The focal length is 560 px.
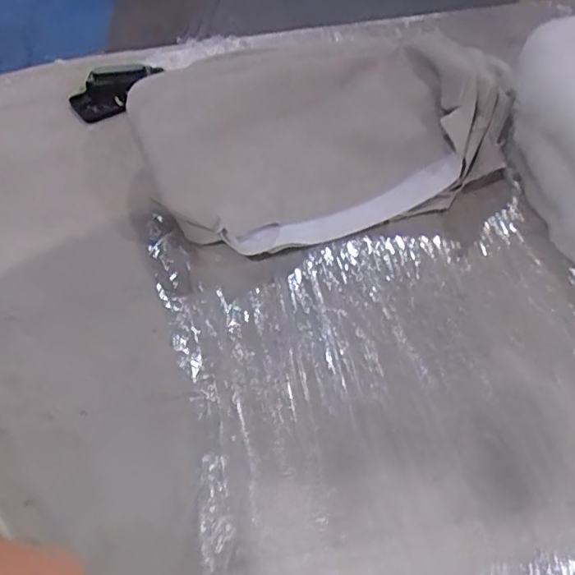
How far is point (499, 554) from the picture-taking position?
17.41 inches

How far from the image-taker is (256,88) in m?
0.759

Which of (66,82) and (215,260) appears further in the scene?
(66,82)

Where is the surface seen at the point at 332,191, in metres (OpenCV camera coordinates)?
(0.052, -0.112, 0.661)

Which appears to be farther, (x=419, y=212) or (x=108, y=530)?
(x=419, y=212)

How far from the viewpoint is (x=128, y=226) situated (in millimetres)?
685

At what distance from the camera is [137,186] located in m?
0.725

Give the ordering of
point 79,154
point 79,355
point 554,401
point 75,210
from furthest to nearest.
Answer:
point 79,154 → point 75,210 → point 79,355 → point 554,401

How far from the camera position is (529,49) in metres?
0.715

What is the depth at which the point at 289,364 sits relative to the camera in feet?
1.840

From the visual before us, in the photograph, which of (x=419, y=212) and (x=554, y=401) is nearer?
(x=554, y=401)

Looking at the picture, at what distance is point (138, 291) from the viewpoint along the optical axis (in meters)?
0.626

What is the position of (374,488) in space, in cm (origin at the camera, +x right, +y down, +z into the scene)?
(7.3, 16.8, 47.2)

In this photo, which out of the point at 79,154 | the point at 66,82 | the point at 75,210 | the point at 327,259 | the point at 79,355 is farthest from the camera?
the point at 66,82

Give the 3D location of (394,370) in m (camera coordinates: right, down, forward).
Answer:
(0.105, 0.081, 0.554)

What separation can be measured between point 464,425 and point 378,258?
0.212 m

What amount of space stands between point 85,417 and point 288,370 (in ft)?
0.648

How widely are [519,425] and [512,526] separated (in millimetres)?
89

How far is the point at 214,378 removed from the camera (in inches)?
21.41

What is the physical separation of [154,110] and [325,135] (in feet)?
0.696

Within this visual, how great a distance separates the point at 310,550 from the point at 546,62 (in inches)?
25.01

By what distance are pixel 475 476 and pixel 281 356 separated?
0.208 metres

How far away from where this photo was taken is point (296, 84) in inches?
30.55
